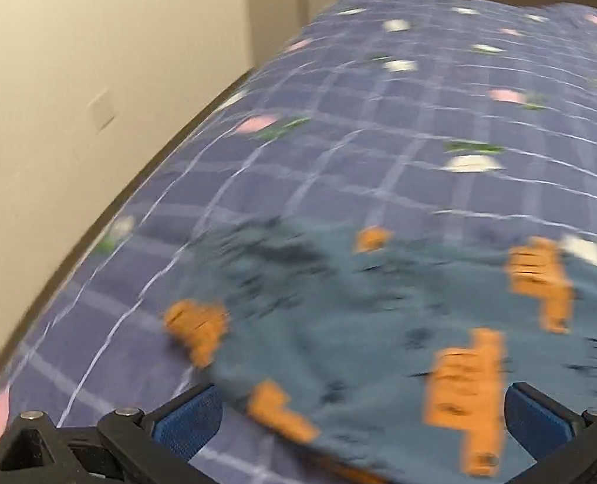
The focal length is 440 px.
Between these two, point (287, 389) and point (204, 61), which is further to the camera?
point (204, 61)

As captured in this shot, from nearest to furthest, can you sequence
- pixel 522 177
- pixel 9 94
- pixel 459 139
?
pixel 522 177, pixel 459 139, pixel 9 94

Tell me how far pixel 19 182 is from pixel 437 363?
1082 mm

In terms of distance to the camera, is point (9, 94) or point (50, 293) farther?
point (50, 293)

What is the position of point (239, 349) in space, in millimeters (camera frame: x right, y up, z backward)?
(-36, -63, -257)

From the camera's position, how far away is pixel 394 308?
27.5 centimetres

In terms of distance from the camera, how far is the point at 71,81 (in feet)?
3.377

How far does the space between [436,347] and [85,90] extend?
119.5 centimetres

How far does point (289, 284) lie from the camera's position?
289mm

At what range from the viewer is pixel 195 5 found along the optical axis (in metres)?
1.435

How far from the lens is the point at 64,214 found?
1.111m

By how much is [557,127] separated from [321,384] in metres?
0.440

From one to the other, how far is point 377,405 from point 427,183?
22.3 cm

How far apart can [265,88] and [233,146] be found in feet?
0.574

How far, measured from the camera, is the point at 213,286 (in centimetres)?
28.9

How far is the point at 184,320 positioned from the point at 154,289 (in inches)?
2.43

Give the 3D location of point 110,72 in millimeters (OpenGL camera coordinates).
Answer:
(-570, 505, -1156)

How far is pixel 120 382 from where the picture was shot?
255 mm

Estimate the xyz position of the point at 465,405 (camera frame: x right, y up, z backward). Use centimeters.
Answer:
(9.2, -9.1, -22.1)

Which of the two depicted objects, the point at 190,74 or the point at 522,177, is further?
the point at 190,74

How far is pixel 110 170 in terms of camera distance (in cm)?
125.5

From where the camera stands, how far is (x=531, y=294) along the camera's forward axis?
27.2 centimetres

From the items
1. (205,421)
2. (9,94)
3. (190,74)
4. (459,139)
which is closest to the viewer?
(205,421)
